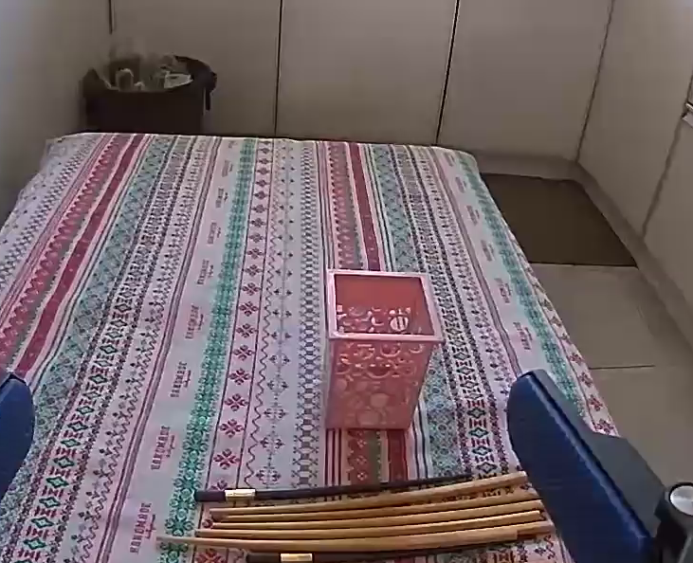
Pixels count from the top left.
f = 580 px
What's the camera's distance to point x=284, y=470, in millimetres? Reply in plain English.
Answer:
Its depth is about 408 millimetres.
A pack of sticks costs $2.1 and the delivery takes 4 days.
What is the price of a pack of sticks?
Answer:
A pack of sticks costs $2.1.
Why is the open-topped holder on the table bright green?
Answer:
The holder isn't green, it's pink.
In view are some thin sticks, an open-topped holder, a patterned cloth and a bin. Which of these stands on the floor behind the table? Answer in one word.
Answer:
Bin
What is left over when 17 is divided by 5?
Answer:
2 is left over.
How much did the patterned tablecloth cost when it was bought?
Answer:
Can't tell from the photo.
